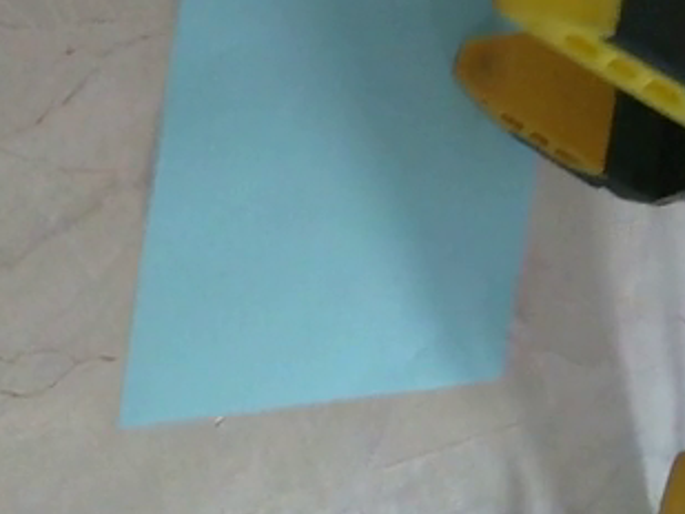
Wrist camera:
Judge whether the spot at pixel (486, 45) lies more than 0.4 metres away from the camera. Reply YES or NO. NO
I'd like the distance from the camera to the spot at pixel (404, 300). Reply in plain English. The spot at pixel (404, 300) sits 0.325 metres from the camera.
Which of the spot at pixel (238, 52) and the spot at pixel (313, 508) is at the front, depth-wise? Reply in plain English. In the depth comparison of the spot at pixel (238, 52) and the spot at pixel (313, 508), the closer one is the spot at pixel (238, 52).
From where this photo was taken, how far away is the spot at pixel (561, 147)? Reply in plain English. The spot at pixel (561, 147) appears at a camera distance of 0.321 metres.
